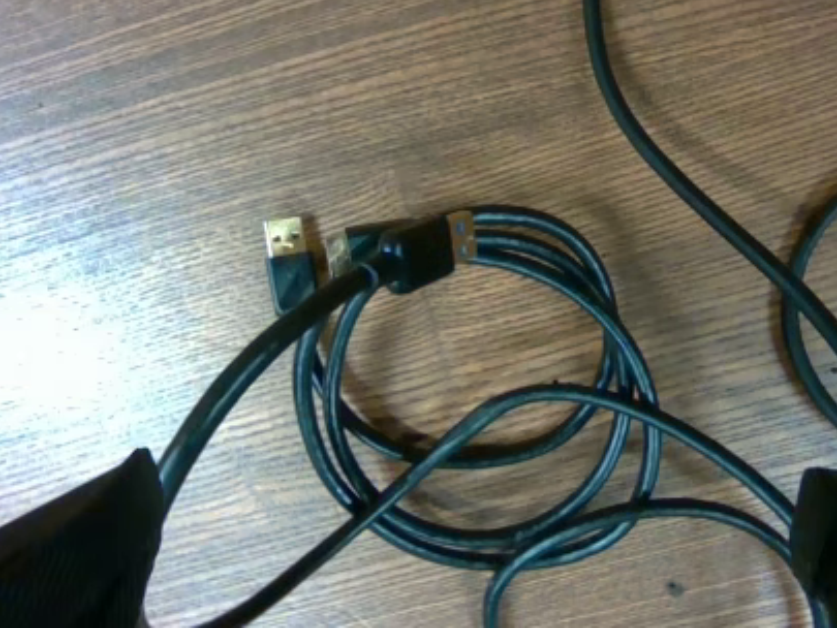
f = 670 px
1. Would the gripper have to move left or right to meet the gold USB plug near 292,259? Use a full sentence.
From the hand's current position, the gold USB plug near 292,259 is to the left.
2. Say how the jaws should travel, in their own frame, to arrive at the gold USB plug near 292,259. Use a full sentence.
Move 6.4 cm to the left, 2.0 cm down and 12.5 cm forward.
